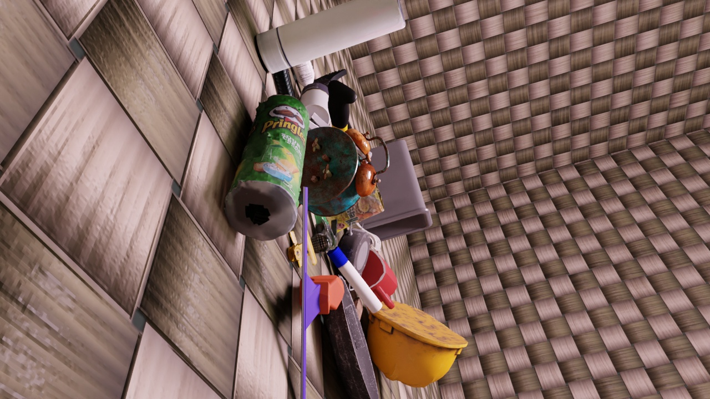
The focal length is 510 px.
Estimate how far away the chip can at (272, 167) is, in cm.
57.5
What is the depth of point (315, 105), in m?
0.951
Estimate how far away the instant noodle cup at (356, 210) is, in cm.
97.5
